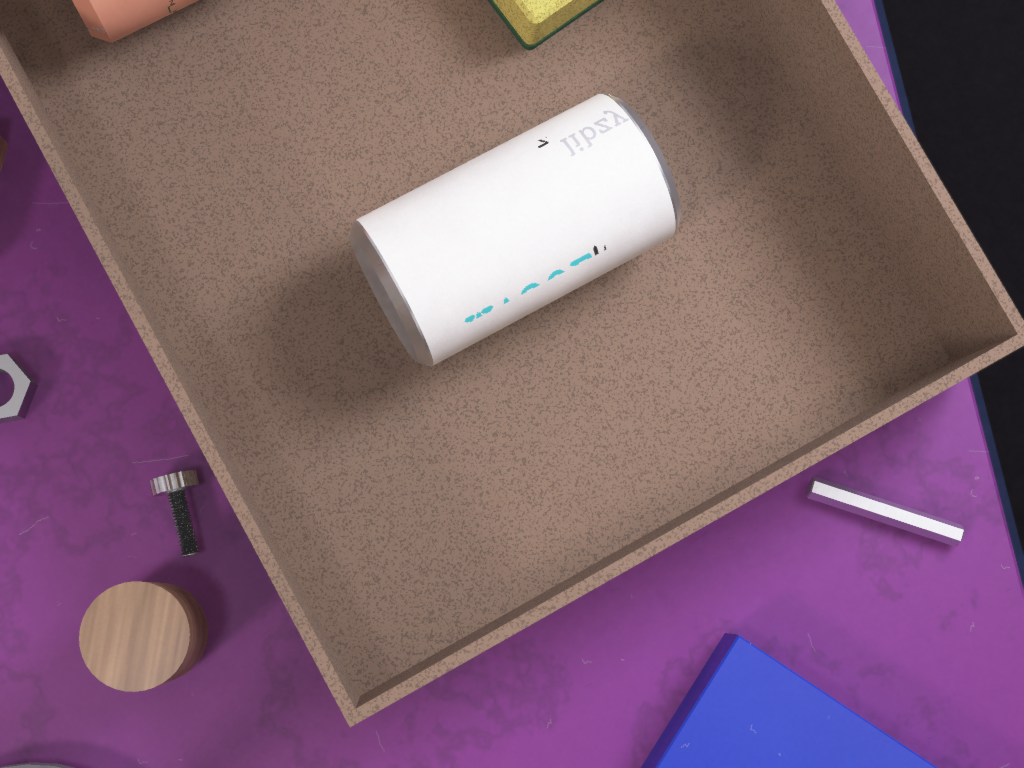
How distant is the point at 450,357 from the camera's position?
65.2 centimetres

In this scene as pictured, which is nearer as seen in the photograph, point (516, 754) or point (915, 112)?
point (516, 754)

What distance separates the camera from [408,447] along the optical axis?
0.645m

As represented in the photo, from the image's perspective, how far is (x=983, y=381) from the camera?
132.7 cm

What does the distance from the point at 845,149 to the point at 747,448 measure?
135 millimetres

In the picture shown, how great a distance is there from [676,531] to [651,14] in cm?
24.1

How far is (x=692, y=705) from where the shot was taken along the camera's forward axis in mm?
619

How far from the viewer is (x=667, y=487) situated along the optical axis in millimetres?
651

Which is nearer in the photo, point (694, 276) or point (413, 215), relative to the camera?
point (413, 215)

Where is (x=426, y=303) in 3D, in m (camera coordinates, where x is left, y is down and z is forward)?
(0.033, -0.031, 0.591)

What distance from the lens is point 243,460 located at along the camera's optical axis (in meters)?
0.639

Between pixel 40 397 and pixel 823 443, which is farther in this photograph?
pixel 40 397

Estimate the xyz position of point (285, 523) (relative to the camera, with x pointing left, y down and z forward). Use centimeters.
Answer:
(9.4, 5.8, 63.7)

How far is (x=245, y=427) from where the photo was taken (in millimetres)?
641

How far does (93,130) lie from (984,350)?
38.0 cm

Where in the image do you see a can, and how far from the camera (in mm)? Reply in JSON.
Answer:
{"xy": [517, 227], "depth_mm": 594}

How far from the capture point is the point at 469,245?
0.592 meters

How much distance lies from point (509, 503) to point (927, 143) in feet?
2.713

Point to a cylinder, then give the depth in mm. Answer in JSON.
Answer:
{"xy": [142, 635], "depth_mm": 574}
